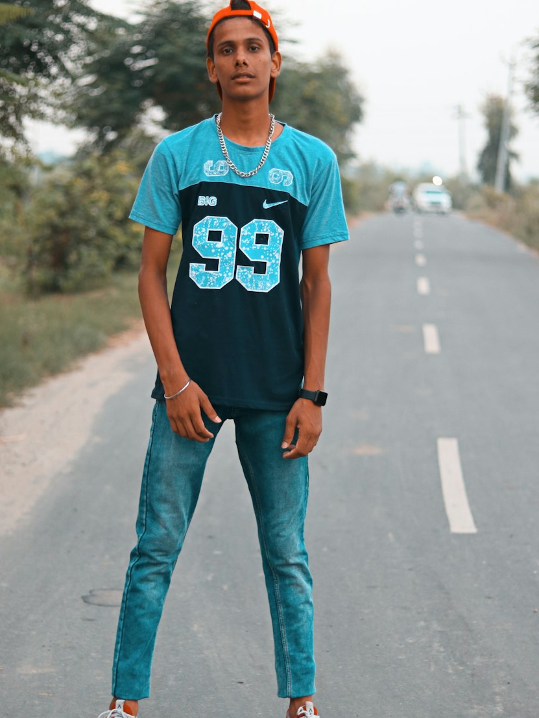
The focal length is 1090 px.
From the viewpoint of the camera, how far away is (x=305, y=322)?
3237 mm

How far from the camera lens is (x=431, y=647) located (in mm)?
4178

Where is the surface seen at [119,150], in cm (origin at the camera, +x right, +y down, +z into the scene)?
(-270, -376, 1963)

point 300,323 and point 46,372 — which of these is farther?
point 46,372

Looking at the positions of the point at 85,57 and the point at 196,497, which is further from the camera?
the point at 85,57

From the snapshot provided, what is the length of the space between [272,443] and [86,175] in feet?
48.4

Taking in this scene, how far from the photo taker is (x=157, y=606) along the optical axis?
3227 mm

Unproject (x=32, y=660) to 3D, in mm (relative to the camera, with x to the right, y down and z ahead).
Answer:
(-871, 1110, 3964)

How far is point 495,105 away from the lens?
78.8 metres

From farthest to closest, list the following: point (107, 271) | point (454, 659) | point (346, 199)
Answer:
point (346, 199) → point (107, 271) → point (454, 659)

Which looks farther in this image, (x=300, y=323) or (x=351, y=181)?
(x=351, y=181)

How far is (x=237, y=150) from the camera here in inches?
124

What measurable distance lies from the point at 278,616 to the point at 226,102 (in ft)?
5.10

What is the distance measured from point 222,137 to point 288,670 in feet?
5.29

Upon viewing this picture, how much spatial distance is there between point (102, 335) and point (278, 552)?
30.7 ft

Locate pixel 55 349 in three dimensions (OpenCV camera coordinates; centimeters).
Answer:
(-214, -9, 1083)

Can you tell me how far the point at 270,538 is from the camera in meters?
3.27

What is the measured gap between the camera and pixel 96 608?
4.54 metres

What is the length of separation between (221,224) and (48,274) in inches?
559

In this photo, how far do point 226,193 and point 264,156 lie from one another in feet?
0.52

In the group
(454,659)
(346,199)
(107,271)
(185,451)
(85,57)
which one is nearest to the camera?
(185,451)

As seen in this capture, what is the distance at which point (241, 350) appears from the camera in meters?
3.12

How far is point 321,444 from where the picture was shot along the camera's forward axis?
776cm
